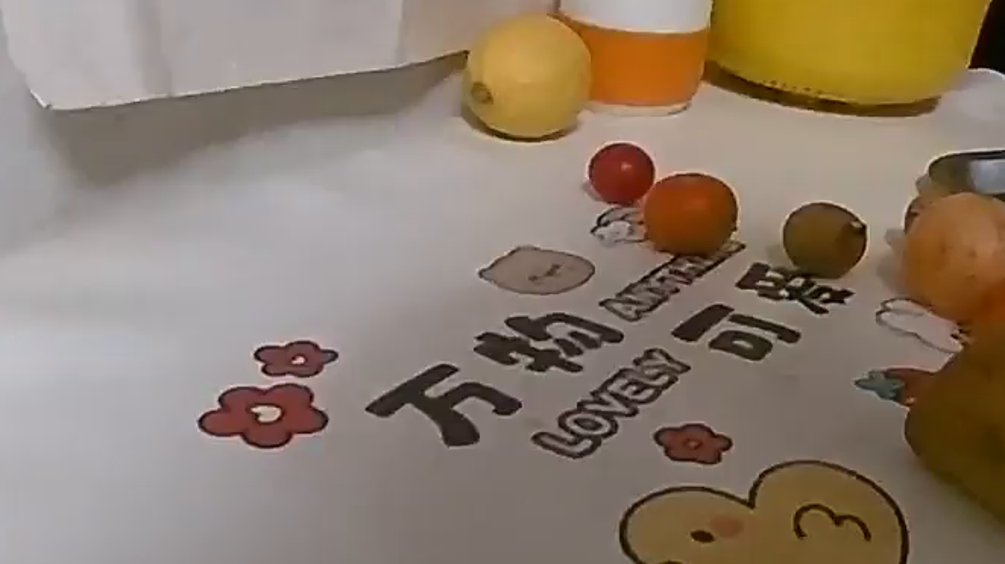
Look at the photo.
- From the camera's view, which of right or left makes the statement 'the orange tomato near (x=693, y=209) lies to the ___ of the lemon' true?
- right
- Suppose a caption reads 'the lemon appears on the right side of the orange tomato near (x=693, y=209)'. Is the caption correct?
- no
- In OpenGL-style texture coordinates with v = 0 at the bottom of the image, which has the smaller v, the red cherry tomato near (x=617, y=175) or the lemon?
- the red cherry tomato
